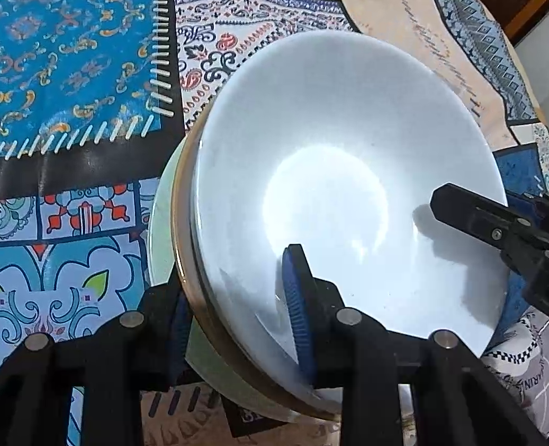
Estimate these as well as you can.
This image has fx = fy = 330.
(1) What's the depth to point (309, 33)? Report lengths in meters.
Solution: 0.107 m
(2) Quick one: how much further out is point (37, 75) than point (204, 256)? Report lengths in meters.
Solution: 0.084 m
(3) Tell me the distance from the viewpoint to point (104, 199). Report lengths in meters.
Solution: 0.165 m
(4) distance camera point (245, 89)
Report lengths in meters.
Solution: 0.099 m
